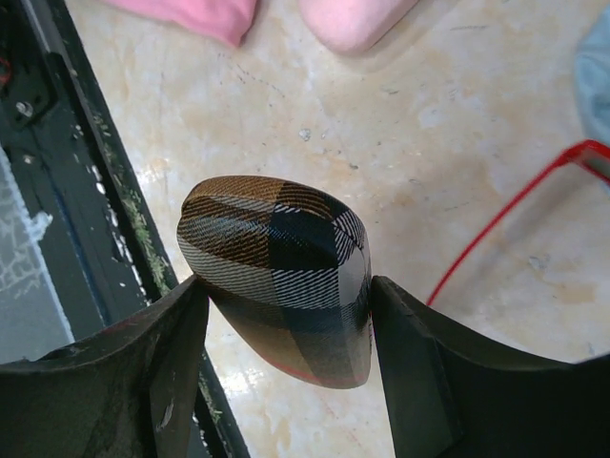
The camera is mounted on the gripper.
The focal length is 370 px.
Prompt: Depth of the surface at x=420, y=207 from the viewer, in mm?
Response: It's about 244 mm away.

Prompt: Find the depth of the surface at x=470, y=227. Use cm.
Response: Close to 23.3 cm.

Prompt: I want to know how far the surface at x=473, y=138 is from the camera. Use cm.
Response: The surface at x=473, y=138 sits about 22.6 cm away.

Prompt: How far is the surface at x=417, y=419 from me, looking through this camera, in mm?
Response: The depth is 92 mm.

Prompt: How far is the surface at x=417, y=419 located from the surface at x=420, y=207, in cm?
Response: Just about 17.1 cm.

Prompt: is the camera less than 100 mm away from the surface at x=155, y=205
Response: no

